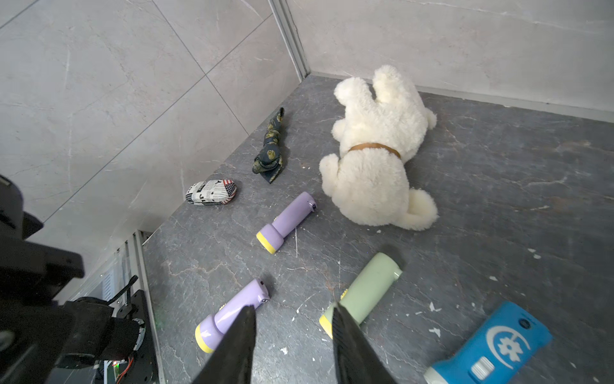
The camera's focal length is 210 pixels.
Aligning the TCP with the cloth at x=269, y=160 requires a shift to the left.
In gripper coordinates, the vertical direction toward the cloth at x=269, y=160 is down.
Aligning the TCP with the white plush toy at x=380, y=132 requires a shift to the right.
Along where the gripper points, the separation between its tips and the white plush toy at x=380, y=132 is 10.3 inches.
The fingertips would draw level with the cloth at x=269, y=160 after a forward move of 16.6 inches.
